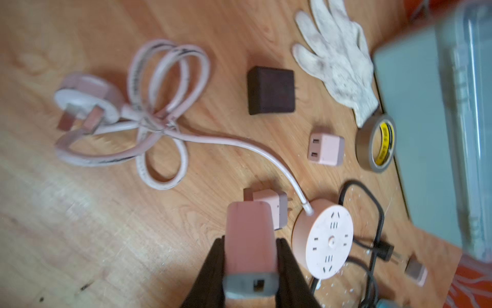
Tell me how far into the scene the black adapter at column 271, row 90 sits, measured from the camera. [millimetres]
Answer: around 187 mm
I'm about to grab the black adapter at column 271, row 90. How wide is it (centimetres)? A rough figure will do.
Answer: around 6 cm
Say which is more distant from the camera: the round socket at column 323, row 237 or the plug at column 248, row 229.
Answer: the round socket
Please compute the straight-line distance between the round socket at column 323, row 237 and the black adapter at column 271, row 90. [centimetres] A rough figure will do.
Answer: around 20 cm
